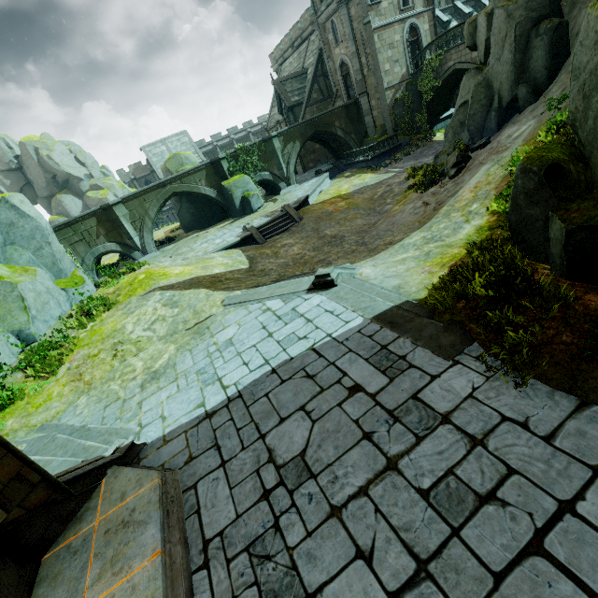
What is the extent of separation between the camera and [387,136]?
27688mm

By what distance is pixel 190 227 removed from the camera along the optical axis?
29234 millimetres

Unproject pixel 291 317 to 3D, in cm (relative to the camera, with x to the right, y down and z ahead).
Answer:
(-21, 48, 789)

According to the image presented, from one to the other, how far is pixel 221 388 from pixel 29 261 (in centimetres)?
1339

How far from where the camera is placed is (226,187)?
83.6 ft

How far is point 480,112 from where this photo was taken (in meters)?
13.4

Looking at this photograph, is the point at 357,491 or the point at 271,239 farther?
the point at 271,239

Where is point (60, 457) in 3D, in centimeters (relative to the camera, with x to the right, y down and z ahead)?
(-486, 322, 609)

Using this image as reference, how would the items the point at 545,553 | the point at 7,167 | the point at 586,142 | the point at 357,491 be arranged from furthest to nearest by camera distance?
the point at 7,167
the point at 586,142
the point at 357,491
the point at 545,553

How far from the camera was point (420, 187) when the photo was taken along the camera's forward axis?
51.9ft

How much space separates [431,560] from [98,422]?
730 centimetres

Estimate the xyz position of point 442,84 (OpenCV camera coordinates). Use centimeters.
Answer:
(1285, -1922, 2680)

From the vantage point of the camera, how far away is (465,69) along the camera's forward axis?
88.5 ft

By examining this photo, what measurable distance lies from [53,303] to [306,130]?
2483cm

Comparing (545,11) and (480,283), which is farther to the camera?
(545,11)

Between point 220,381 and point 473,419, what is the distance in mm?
4869

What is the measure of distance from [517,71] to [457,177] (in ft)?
12.7

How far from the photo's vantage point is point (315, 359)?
6094mm

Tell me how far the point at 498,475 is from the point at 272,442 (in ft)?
9.88

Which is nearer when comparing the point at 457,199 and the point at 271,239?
the point at 457,199

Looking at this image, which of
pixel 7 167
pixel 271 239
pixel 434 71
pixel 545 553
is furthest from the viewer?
pixel 7 167

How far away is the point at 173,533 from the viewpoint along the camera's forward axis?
3980 mm

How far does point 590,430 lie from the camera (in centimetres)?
331
